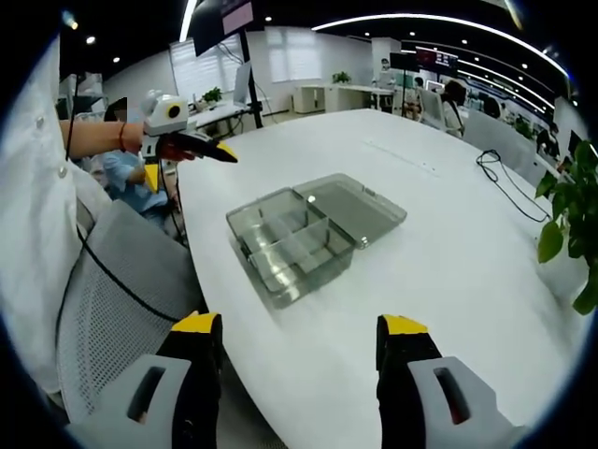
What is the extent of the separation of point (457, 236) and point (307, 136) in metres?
0.582

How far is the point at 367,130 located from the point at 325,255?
0.648 metres

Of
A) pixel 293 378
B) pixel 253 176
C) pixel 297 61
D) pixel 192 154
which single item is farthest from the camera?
pixel 297 61

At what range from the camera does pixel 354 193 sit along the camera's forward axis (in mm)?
337

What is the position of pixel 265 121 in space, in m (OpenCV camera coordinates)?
(-0.776, -2.485, 4.023)

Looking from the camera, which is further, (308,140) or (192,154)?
(308,140)

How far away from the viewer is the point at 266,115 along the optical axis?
4.400 meters

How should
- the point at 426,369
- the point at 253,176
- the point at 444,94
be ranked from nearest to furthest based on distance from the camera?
1. the point at 426,369
2. the point at 253,176
3. the point at 444,94

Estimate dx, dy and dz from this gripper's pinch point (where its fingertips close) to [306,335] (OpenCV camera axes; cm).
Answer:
(0.3, 5.4, 6.9)

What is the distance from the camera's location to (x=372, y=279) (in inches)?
9.33

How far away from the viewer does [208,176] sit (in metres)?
0.504

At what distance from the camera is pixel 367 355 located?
0.551ft

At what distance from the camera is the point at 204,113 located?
6.832 ft

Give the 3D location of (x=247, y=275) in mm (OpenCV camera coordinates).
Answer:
(-72, 63, 259)

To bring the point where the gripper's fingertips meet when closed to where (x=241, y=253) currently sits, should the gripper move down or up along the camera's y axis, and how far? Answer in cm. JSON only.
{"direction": "up", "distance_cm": 2.6}

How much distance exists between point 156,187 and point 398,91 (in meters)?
4.398

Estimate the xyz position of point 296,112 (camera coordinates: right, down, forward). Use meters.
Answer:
(-0.075, -2.974, 4.432)

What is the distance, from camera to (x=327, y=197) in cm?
32.6

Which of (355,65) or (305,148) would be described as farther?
(355,65)

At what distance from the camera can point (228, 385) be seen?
150mm

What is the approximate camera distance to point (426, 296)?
20.5cm

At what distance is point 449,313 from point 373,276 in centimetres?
12.1

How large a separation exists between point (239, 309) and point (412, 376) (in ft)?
0.676

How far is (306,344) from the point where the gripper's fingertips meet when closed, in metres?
0.086

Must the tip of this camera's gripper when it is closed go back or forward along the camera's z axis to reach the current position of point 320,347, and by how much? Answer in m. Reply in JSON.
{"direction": "forward", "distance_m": 0.057}

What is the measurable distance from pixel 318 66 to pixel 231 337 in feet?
19.896

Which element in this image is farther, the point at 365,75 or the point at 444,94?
the point at 365,75
